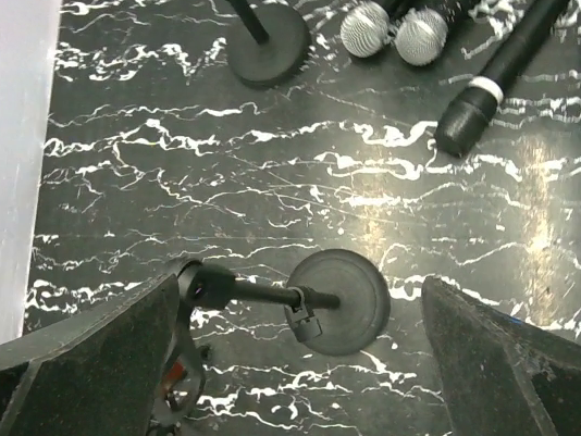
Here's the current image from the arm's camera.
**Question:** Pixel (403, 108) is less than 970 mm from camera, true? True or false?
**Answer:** True

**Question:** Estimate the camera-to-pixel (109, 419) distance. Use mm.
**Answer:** 98 mm

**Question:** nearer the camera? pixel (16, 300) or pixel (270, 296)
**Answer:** Pixel (270, 296)

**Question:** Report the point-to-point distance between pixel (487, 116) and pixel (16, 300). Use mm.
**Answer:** 638 mm

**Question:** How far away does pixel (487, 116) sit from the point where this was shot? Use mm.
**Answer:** 419 mm

